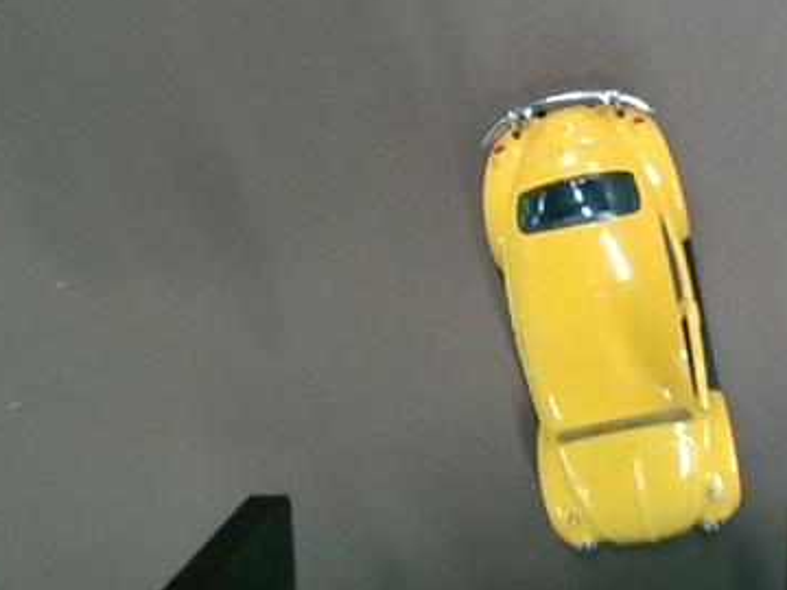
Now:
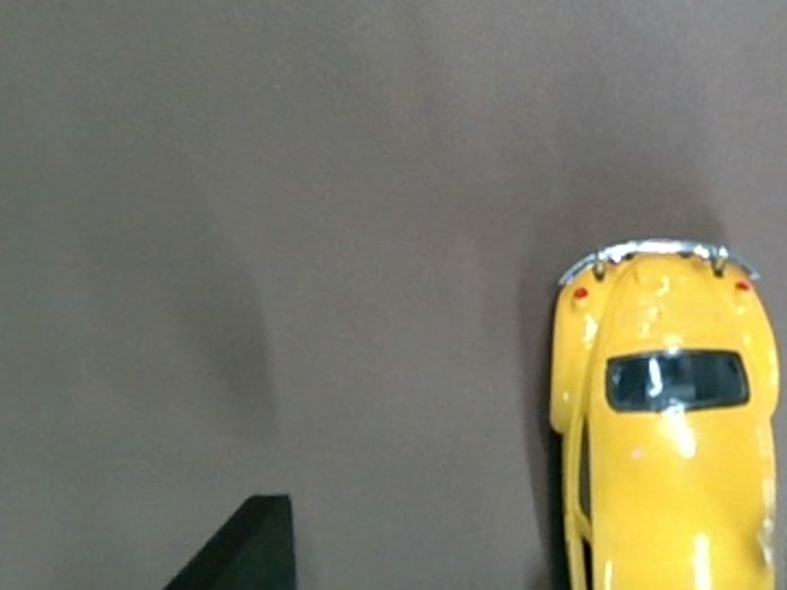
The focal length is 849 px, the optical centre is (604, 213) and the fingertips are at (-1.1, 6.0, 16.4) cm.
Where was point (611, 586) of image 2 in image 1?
[546, 379]
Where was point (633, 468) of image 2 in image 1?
[546, 277]
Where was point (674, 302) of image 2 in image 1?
[575, 141]
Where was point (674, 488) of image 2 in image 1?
[583, 288]
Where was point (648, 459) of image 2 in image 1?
[558, 268]
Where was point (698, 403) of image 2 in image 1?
[595, 216]
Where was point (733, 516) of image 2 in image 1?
[641, 306]
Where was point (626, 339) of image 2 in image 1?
[534, 177]
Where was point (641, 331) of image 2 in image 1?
[546, 168]
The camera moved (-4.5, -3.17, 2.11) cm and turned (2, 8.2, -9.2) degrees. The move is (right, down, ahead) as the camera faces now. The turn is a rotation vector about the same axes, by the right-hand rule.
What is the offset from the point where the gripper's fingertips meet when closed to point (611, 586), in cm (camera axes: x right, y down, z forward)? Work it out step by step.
Same point in image 1: (546, 379)
Lens distortion: small
Without the rotation = (546, 379) rotated by (-2, -8.2, 9.2) degrees = (392, 392)
Shift in x = 392 − 611 = -219 px
Pixels from centre = 392 − 604 = -212 px
Depth = (focal length × move right − pixels from centre × move ahead) / shift = (849 × (-4.5) − (-212) × 2.11) / (-219) = (-3820.5 − (-447.32)) / (-219) = -3373.18 / (-219) = 15.4 cm
Right of the camera = (x − centre x) × depth / focal length = (611 − 604) × 15.4 / 849 = 0.1 cm
Down from the camera = (y − centre y) × depth / focal length = (586 − 213) × 15.4 / 849 = 6.8 cm
Offset = (right, down, depth) − fingertips = (0.1, 6.8, 15.4) − (-1.1, 6.0, 16.4) = (1.2, 0.8, -1.0) cm
Between the fingers? yes
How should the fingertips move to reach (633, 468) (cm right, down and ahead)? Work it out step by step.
Same point in image 1: (546, 277)
Lens distortion: small
Without the rotation = (546, 277) rotated by (-2, -8.2, 9.2) degrees = (410, 288)
Shift in x = 410 − 633 = -223 px
Pixels from centre = 410 − 604 = -194 px
Depth = (focal length × move right − pixels from centre × move ahead) / shift = (849 × (-4.5) − (-194) × 2.11) / (-223) = (-3820.5 − (-409.34)) / (-223) = -3411.16 / (-223) = 15.3 cm
Right of the camera = (x − centre x) × depth / focal length = (633 − 604) × 15.3 / 849 = 0.5 cm
Down from the camera = (y − centre y) × depth / focal length = (468 − 213) × 15.3 / 849 = 4.6 cm
Offset = (right, down, depth) − fingertips = (0.5, 4.6, 15.3) − (-1.1, 6.0, 16.4) = (1.6, -1.4, -1.1) cm
Between the fingers? maybe
